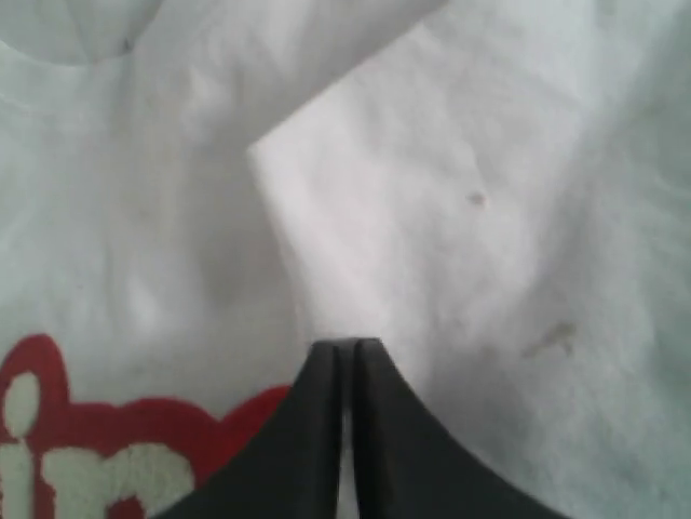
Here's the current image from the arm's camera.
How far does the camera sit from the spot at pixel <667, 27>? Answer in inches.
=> About 4.4 inches.
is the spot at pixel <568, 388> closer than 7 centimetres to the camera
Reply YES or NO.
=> NO
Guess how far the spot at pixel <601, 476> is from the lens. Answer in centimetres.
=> Roughly 10.1 centimetres from the viewpoint.
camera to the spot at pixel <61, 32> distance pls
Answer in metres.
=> About 0.181 metres.
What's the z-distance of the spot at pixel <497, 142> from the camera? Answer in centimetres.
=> That's 11.9 centimetres.
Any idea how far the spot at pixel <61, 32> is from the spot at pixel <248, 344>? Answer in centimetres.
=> About 12.6 centimetres, straight-line.
